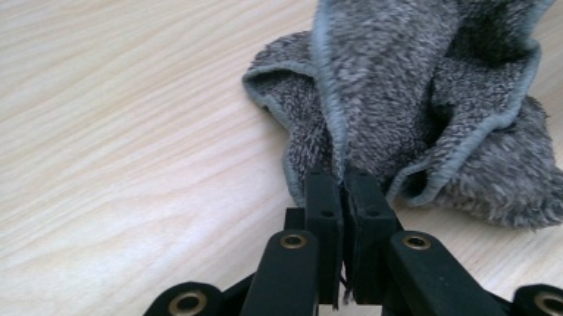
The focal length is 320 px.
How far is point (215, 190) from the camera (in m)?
0.152
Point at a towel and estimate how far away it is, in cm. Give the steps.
Pixel: (438, 110)
Edges: (274, 114), (546, 114)
Size in pixels = 546 - 274 = 272 px
Actual size ≈ 12.4 cm
Depth = focal length × actual size / size in pixels = 320 × 12.4 / 272 = 14.6 cm
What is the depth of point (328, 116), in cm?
10.6
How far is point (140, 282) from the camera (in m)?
0.130
